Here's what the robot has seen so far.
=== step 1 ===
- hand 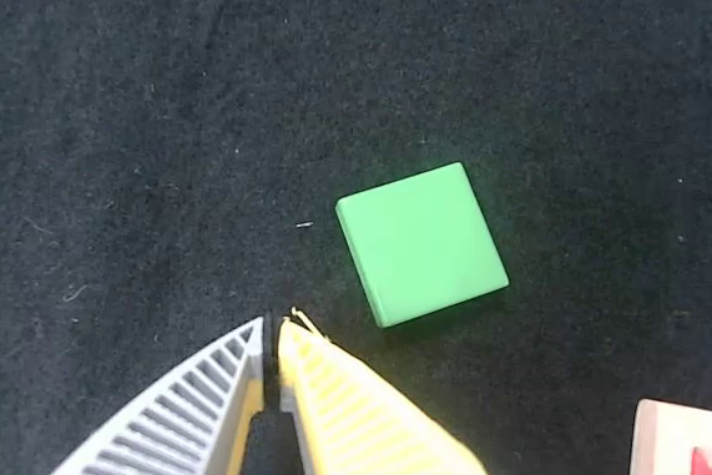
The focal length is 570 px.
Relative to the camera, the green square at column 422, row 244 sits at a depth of 0.145 meters.
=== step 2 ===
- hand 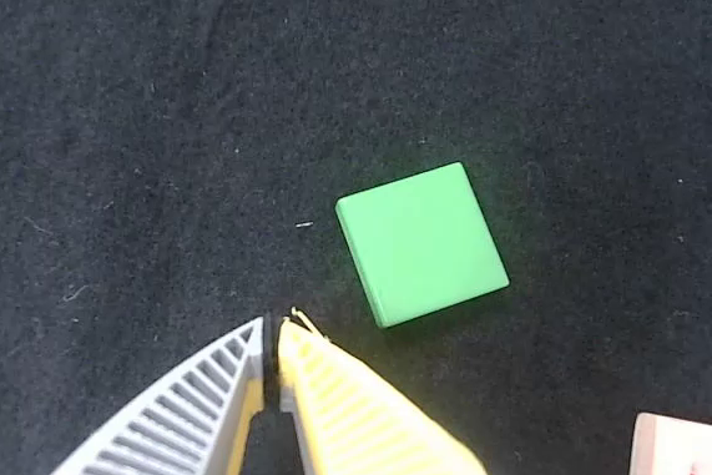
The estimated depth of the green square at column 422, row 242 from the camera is 0.145 meters.
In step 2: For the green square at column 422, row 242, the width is 0.035 meters.
